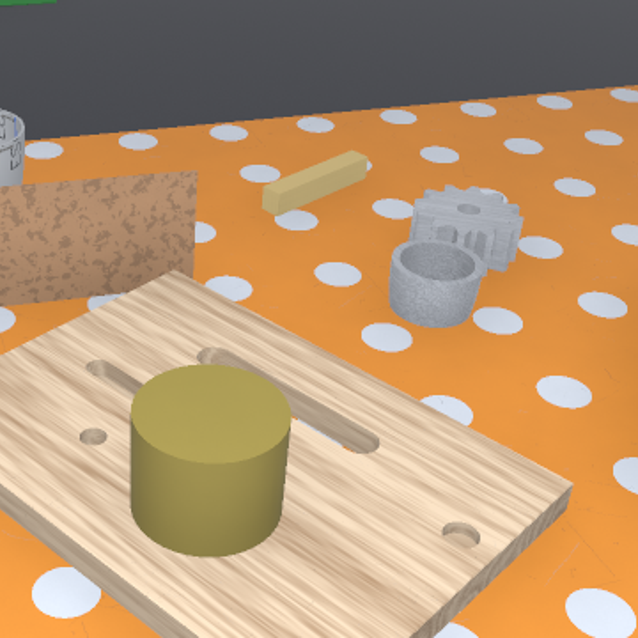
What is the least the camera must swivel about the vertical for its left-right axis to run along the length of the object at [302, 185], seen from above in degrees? 48
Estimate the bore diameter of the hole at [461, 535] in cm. 1.3
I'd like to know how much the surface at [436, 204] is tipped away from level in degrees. 2
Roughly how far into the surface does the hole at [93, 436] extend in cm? 0.8
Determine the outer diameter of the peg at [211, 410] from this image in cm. 5.3
